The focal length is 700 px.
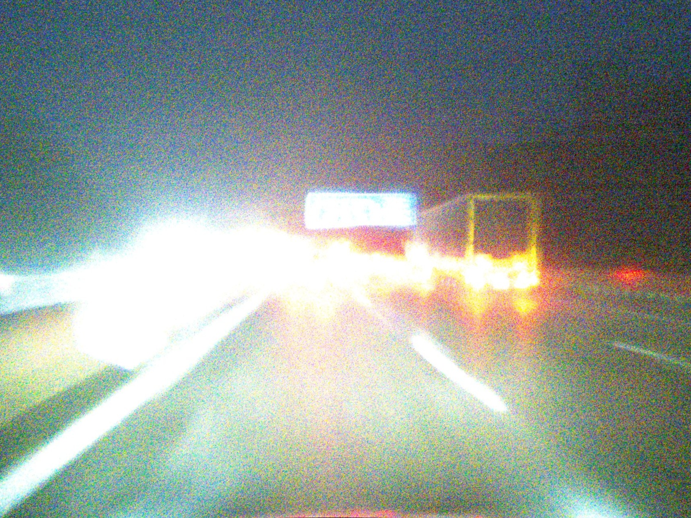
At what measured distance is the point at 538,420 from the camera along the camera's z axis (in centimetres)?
666

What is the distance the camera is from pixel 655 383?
8857mm

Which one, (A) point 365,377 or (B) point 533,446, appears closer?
(B) point 533,446

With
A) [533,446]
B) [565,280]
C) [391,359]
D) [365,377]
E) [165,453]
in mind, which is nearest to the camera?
[165,453]

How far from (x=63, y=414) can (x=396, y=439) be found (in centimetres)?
322

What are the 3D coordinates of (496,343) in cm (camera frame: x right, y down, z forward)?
(275, 148, 1278)

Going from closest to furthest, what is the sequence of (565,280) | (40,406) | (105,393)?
1. (40,406)
2. (105,393)
3. (565,280)

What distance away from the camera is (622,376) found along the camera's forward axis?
918 centimetres

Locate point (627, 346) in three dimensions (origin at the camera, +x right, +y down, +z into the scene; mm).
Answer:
(5038, 1487, 12545)

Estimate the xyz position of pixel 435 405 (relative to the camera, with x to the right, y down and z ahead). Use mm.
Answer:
(943, 1474, 7381)

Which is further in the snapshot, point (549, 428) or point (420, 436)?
point (549, 428)

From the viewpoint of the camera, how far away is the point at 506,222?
85.9 ft

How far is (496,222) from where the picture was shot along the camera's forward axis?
85.2 feet

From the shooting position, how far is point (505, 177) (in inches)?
1027

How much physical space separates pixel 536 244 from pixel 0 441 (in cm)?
2281

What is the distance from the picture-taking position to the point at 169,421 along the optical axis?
6.47 m

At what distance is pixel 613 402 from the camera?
7587 mm

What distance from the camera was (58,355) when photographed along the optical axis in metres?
8.08

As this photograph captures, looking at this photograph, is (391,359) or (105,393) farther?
(391,359)

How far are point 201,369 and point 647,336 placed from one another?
922cm

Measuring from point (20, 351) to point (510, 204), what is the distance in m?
21.5

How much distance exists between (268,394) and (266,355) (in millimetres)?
3210

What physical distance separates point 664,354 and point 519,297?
14.7 meters
